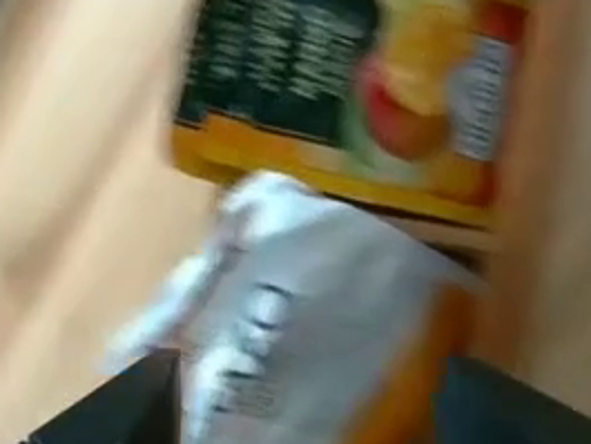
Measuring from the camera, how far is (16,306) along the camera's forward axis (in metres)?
0.273

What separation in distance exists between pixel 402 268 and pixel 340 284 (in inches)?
0.59

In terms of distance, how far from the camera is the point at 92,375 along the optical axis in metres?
0.255

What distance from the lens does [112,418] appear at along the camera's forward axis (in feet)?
0.257

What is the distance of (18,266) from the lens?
276 millimetres

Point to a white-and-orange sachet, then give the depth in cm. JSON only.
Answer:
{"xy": [297, 340], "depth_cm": 17.3}

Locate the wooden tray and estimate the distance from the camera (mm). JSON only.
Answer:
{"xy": [518, 123], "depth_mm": 164}

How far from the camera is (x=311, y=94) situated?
18.1cm

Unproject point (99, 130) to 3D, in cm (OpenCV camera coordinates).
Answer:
(-7.4, -3.4, 27.0)

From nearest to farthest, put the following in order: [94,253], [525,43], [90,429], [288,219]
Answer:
[90,429] < [288,219] < [525,43] < [94,253]

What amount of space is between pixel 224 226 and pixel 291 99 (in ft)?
0.122

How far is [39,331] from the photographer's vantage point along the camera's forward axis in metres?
0.268

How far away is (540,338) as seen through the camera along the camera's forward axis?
20.0 centimetres

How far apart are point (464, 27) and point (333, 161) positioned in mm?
49

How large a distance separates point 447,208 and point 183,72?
0.242 feet

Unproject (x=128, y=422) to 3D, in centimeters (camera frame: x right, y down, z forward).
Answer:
(-1.8, 2.2, 7.8)

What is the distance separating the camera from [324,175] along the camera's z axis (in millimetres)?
181

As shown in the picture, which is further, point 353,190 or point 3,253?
point 3,253

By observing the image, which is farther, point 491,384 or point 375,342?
point 375,342
